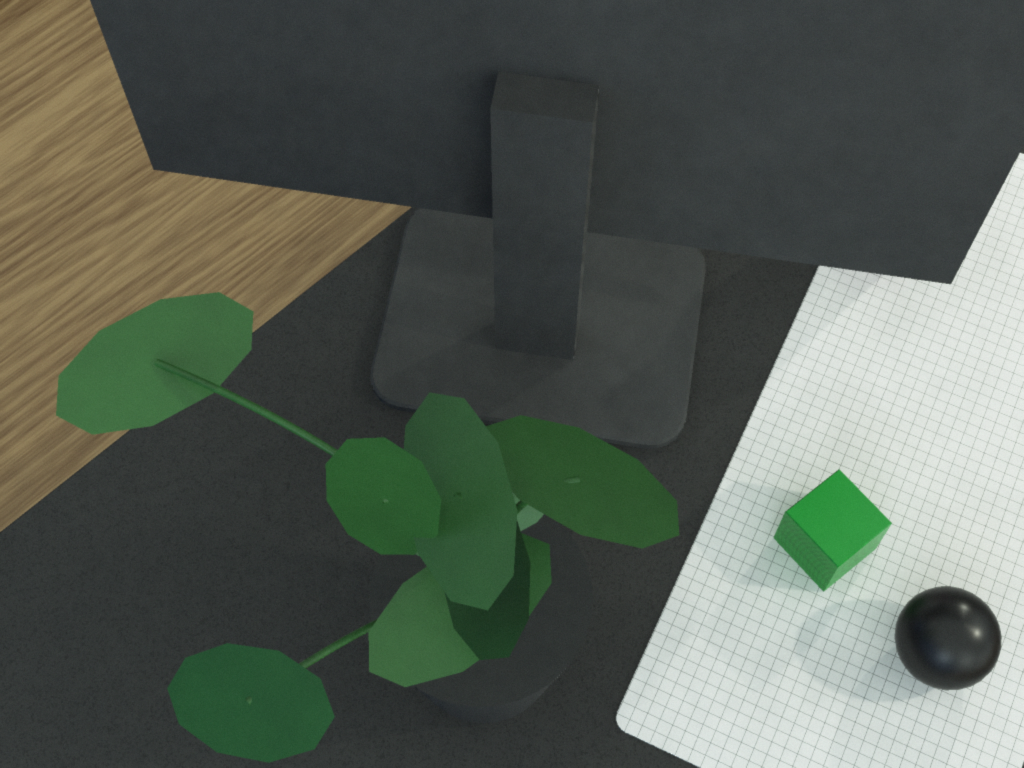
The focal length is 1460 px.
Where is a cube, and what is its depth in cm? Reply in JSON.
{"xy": [831, 529], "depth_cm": 91.7}
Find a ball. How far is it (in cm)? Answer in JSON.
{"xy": [948, 638], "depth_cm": 87.1}
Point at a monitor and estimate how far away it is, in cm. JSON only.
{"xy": [591, 149], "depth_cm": 80.7}
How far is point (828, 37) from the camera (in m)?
0.72
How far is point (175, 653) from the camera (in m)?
0.93
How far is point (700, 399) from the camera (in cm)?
101.3
